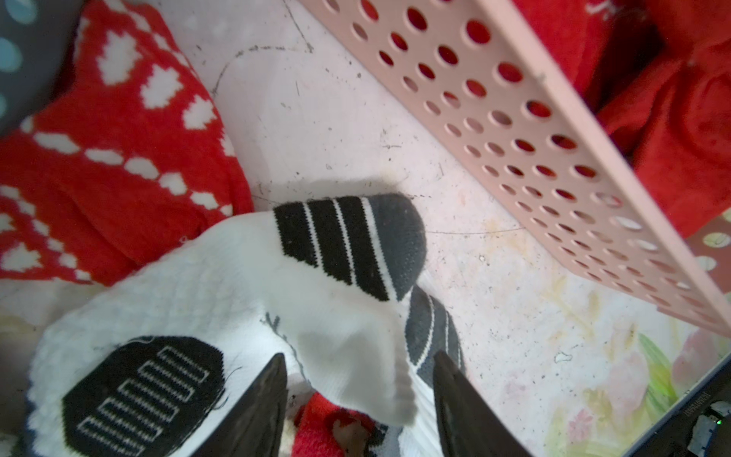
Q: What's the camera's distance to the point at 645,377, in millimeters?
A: 231 mm
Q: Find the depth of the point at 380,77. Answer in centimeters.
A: 12.8 cm
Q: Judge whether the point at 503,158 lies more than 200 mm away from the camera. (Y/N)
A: N
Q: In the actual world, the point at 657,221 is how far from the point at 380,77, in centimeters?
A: 11.9 cm
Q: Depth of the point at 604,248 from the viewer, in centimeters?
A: 12.2 cm
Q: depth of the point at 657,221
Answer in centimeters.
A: 8.3 cm
